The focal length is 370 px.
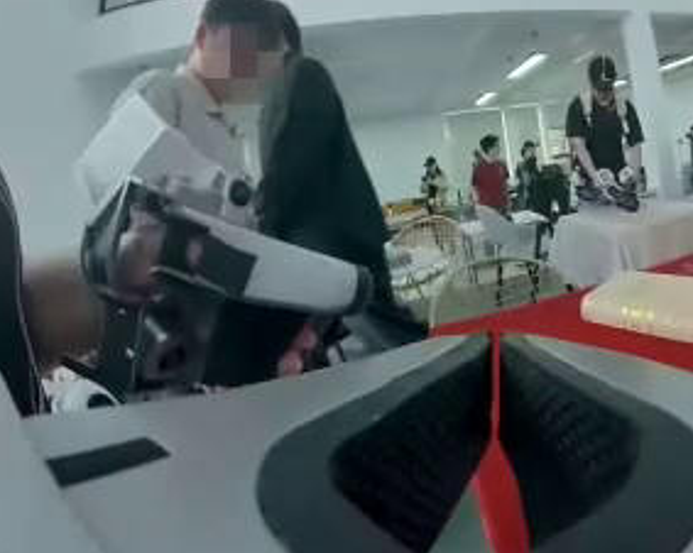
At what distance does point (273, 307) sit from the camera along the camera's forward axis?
0.19 m

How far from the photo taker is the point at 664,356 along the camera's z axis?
41.3cm

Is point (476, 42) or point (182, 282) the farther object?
point (476, 42)

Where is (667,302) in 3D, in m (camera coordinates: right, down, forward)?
(0.489, 0.078, 0.455)

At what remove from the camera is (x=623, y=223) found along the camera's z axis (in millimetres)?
1412

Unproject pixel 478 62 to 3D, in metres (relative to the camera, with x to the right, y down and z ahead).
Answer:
(1.430, -2.513, 3.691)

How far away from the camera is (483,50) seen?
330.1 centimetres

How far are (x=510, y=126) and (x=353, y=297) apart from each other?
227.28 inches

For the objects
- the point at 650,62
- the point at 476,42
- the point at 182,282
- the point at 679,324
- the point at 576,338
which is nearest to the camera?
the point at 182,282

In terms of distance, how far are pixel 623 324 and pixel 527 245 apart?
1797 mm

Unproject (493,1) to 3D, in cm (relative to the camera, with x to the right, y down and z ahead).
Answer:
(108.2, -229.8, 236.7)

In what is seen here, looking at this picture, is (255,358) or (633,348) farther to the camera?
(633,348)

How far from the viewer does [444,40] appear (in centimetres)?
305.4

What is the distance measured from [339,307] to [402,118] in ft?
18.62

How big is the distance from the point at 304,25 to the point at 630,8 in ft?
10.08

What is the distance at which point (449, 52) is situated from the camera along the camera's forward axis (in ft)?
11.07

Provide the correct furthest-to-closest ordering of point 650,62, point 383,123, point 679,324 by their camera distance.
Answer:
point 383,123 > point 650,62 > point 679,324

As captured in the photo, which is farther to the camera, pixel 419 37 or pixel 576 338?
pixel 419 37

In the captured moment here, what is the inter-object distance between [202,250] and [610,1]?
3.90 metres

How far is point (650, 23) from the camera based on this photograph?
6.857ft

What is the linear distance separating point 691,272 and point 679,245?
1048 mm

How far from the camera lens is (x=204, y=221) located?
17.9cm

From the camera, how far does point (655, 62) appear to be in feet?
7.27
